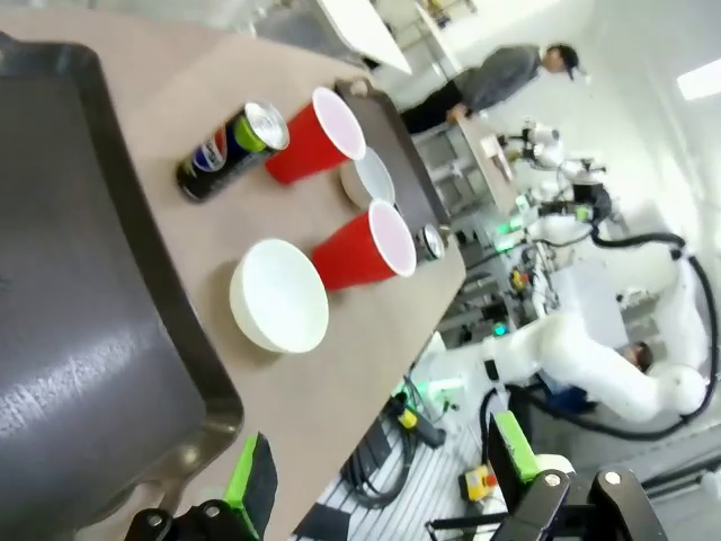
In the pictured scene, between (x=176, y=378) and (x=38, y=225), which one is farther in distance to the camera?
(x=176, y=378)

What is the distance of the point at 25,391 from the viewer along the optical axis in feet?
0.655

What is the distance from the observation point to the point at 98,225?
0.968 ft

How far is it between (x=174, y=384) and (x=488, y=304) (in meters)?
2.879

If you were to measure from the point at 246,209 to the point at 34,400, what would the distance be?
1.121ft

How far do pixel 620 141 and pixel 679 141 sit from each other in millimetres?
673

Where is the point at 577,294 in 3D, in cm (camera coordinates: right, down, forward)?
(136.9, 9.3, 222.1)

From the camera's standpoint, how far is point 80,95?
11.63 inches

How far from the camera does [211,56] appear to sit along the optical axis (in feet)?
1.691

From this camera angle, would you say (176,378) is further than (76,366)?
Yes

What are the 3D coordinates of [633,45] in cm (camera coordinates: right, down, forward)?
(276.7, -229.1, 284.0)

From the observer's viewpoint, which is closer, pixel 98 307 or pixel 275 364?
pixel 98 307

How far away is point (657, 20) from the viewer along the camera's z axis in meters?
2.405

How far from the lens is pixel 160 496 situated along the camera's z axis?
0.266 meters

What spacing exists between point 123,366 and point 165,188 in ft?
0.612

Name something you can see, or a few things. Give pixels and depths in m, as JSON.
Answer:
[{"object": "tray", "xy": [80, 337], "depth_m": 0.250}]

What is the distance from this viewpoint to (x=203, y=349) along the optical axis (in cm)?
33.6

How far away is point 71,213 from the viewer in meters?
0.271
